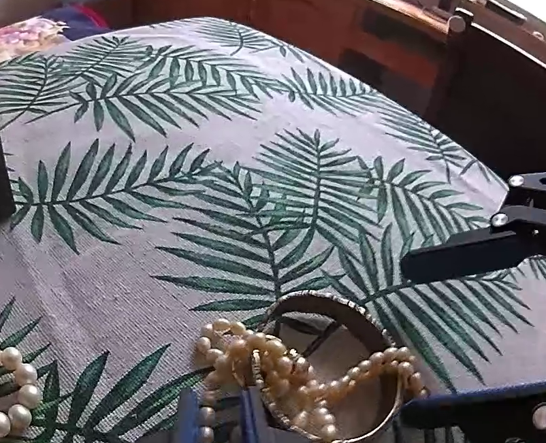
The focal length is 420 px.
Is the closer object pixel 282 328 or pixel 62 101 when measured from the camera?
pixel 282 328

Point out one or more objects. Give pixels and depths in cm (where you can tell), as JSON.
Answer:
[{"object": "cream pearl necklace", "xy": [284, 371]}, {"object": "metal bangle", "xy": [365, 433]}, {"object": "table", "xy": [222, 188], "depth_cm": 20.7}]

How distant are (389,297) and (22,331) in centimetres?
15.2

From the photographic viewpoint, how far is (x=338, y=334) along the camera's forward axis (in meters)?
0.16

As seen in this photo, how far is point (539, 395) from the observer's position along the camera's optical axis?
0.335 ft

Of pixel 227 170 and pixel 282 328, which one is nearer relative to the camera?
pixel 282 328

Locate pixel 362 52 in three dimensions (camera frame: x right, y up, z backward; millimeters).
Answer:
(288, 537, -1229)

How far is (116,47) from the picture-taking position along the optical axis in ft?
1.05

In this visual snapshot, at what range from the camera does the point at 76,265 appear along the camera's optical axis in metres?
0.15

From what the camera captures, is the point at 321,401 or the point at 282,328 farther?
the point at 282,328

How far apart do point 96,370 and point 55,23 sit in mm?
1390

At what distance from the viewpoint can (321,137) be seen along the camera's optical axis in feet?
0.89

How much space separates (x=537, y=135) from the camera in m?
0.61

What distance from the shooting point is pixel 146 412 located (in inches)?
4.64

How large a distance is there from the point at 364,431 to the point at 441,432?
1.42 inches

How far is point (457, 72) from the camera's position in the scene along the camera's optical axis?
66.2 cm

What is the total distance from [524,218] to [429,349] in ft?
0.23

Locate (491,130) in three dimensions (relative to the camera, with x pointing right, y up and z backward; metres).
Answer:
(0.394, 0.177, -0.675)
